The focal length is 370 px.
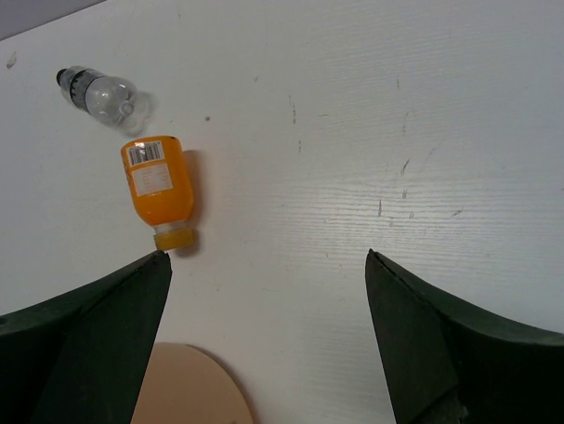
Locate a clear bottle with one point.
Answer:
[101, 91]

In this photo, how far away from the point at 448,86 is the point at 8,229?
2.117 feet

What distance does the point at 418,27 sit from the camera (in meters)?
0.34

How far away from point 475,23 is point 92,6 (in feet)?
1.79

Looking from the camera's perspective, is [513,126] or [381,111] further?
[381,111]

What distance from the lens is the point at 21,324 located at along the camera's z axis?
72 mm

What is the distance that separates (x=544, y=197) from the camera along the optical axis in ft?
0.90

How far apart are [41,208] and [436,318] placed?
0.61m

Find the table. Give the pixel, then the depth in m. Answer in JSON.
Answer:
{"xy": [431, 129], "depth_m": 0.317}

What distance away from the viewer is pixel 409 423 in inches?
3.94

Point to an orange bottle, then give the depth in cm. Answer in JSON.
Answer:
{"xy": [158, 190], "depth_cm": 37.3}

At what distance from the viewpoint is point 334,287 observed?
33.2 centimetres

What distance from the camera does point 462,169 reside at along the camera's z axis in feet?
0.99

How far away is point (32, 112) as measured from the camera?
0.59 meters

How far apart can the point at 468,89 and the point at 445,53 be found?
0.04m

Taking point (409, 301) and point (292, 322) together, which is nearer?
point (409, 301)

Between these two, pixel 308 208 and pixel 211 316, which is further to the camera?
pixel 211 316

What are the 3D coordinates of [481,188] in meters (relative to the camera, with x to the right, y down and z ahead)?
(0.162, -0.019, 0.293)

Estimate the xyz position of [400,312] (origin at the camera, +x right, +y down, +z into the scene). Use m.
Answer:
(0.035, 0.030, 0.107)

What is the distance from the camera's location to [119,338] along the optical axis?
0.10 m
